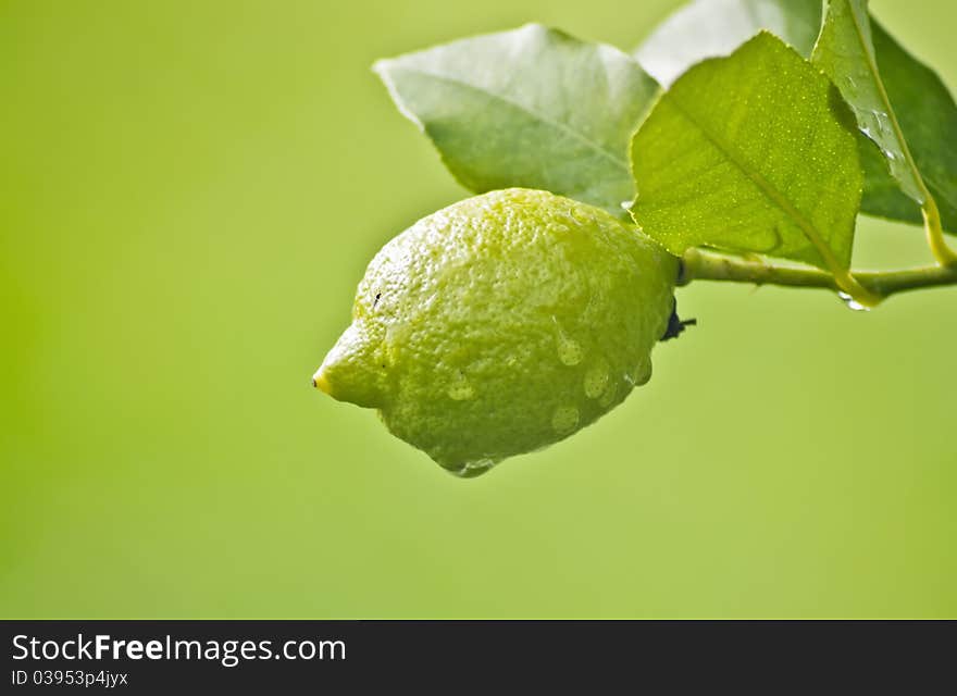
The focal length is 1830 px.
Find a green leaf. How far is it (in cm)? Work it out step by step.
Position in the image: (529, 111)
Opposite edges: (376, 72), (631, 133)
Apparent size = sqrt((631 - 376)^2 + (133 - 72)^2) = 262 px
True size ≈ 6.7 cm
Depth = focal length * true size / apparent size = 1830 * 6.7 / 262 = 46.8 cm
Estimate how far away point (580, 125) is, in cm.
46.7
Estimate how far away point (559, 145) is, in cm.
46.4
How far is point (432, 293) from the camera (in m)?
0.39
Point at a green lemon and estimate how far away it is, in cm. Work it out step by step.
Position in the image: (502, 325)
Opposite edges: (323, 390), (675, 263)
Apparent size = sqrt((675 - 323)^2 + (390 - 263)^2) = 374 px
True size ≈ 8.0 cm
Depth = focal length * true size / apparent size = 1830 * 8.0 / 374 = 39.1 cm
